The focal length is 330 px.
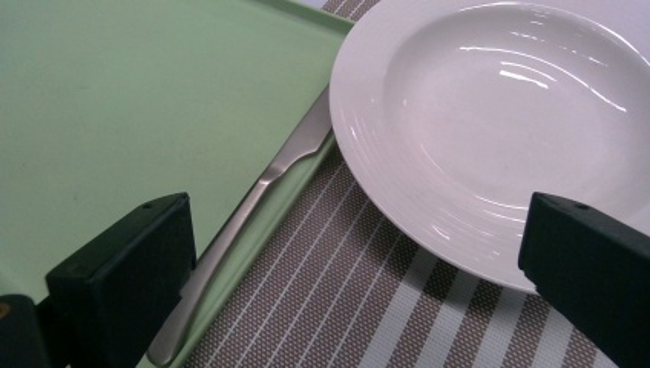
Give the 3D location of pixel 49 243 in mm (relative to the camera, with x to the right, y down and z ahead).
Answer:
(-162, 35, 196)

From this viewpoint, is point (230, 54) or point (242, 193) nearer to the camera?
point (242, 193)

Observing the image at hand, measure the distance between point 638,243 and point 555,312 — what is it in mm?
122

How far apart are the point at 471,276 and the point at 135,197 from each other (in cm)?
20.0

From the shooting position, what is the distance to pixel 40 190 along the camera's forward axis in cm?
21.2

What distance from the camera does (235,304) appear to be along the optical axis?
17.4cm

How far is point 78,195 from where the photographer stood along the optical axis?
20.9 cm

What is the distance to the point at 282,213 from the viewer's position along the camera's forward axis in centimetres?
18.4

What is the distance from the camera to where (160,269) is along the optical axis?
75 mm

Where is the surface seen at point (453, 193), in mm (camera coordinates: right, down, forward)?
(71, 6, 184)

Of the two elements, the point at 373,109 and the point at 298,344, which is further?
the point at 373,109

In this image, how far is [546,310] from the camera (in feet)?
0.536

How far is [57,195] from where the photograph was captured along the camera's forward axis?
210mm

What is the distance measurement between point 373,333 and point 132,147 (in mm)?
190

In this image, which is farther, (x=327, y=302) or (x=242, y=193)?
(x=242, y=193)

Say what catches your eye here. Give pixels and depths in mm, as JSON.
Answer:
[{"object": "plate", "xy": [506, 121], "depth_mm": 203}, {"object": "placemat", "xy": [368, 305], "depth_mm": 169}, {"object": "knife", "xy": [236, 223], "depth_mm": 192}]

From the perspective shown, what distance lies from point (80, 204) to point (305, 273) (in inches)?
5.84

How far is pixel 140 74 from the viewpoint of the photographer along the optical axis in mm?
250
